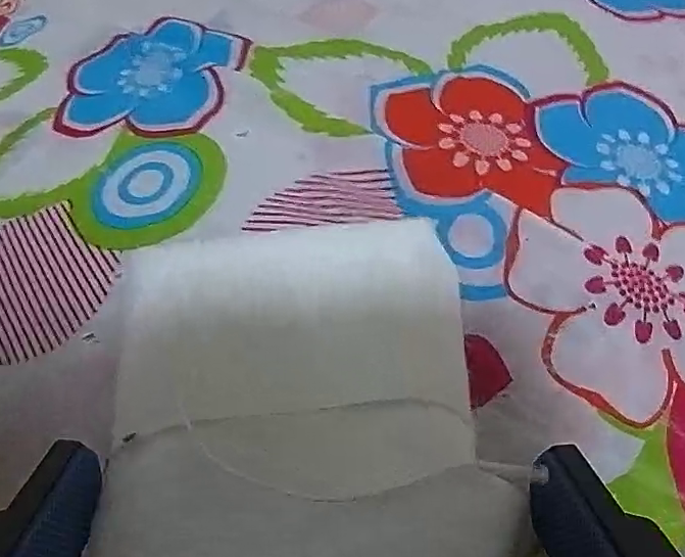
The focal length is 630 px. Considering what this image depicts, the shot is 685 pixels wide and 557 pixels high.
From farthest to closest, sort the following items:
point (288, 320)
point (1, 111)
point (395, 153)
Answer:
point (1, 111) → point (395, 153) → point (288, 320)

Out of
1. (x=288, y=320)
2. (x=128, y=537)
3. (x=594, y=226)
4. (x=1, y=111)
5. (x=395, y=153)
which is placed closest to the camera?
(x=128, y=537)

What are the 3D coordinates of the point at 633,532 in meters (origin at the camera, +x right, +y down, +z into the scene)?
(0.044, 0.038, 0.081)

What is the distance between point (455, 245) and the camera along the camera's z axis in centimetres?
15.7

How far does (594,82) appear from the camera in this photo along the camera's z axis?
7.85 inches

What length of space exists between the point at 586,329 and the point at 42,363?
13.2 cm

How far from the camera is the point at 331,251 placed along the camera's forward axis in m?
0.131

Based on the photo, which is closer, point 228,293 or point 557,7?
point 228,293

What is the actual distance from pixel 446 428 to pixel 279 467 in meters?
0.028

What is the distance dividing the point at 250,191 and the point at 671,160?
12.8cm

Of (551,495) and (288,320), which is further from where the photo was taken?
(288,320)

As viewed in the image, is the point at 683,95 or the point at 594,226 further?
the point at 683,95

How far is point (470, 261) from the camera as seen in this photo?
0.154 metres

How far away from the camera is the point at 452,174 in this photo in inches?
6.84

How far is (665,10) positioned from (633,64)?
2.32 inches

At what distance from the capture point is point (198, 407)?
110 millimetres

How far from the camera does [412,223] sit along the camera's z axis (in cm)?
13.7

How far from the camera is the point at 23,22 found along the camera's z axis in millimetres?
268

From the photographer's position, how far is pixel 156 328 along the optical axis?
12.4 cm

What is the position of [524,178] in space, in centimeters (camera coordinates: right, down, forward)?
(5.1, -2.8, 17.1)

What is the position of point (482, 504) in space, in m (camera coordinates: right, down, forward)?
(0.023, 0.036, 0.095)

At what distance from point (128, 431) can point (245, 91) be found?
133 mm

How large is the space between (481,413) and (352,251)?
0.043m
